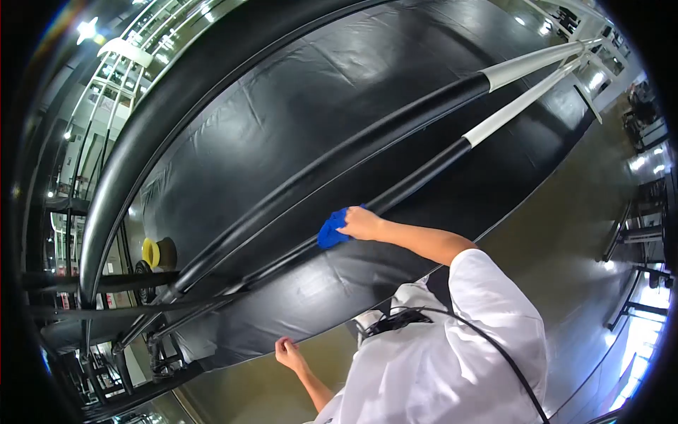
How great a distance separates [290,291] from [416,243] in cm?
85.6

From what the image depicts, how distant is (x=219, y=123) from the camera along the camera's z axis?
131.9cm

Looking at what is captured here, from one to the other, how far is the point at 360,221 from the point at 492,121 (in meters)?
0.607

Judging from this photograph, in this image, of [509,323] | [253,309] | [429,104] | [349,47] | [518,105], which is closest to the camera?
[509,323]

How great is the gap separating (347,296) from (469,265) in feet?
2.666

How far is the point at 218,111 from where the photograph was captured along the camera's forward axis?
4.419 ft

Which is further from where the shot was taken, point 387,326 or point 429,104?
point 387,326

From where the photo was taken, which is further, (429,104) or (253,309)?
(253,309)

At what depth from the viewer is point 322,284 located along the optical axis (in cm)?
112.1

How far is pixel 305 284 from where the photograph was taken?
1.136 m

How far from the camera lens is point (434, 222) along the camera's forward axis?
5.855 ft

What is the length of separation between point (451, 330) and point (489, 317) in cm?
6.5

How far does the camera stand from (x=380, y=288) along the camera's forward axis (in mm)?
1056

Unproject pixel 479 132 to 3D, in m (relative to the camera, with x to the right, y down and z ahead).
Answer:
(0.447, -0.310, 0.598)

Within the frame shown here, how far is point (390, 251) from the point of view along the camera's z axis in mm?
1035

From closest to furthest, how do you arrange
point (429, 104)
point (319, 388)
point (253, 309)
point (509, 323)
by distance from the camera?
point (509, 323) → point (429, 104) → point (319, 388) → point (253, 309)

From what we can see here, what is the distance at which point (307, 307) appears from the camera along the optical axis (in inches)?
43.55

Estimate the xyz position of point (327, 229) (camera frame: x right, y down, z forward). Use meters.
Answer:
(-0.062, 0.019, 0.632)

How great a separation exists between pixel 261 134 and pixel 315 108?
39.2 centimetres

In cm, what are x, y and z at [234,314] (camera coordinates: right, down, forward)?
(-70.4, 56.6, 113.5)

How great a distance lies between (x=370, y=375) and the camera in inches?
12.31

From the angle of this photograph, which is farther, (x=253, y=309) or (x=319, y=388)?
(x=253, y=309)

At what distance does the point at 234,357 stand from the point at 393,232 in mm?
1492
